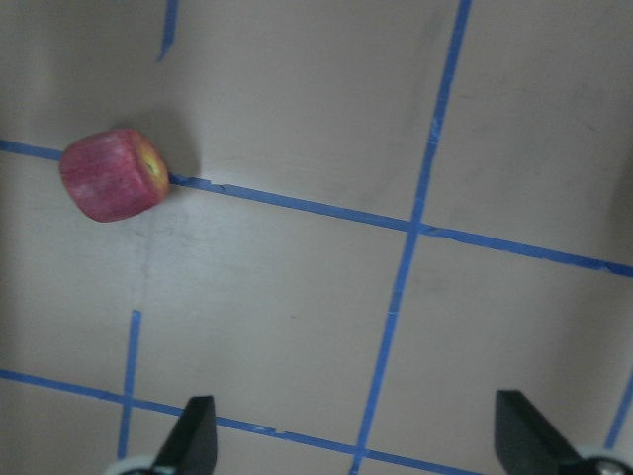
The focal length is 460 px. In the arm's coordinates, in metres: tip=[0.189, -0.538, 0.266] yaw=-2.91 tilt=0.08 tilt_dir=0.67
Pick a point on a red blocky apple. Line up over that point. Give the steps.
Red blocky apple: at (113, 170)
Where the gripper would land: (352, 257)
Gap right in the image ~ -0.186 m
Gap up in the image ~ 0.085 m
Image right, in the arm's axes = (cos(yaw), sin(yaw)) = (cos(-2.91), sin(-2.91)) = (-0.973, -0.230)
Image up, in the arm's axes = (-sin(yaw), cos(yaw)) = (0.230, -0.973)
Move = gap right * image right + gap up * image up = -0.186 * (-0.973, -0.230) + 0.085 * (0.230, -0.973) = (0.201, -0.040) m
Target = tip + move = (0.189, -0.538) + (0.201, -0.040) = (0.390, -0.578) m
Distance to move = sqrt(0.201**2 + (-0.040)**2) = 0.205 m
Already lined up (within 0.02 m)? 0.205 >= 0.02, so no
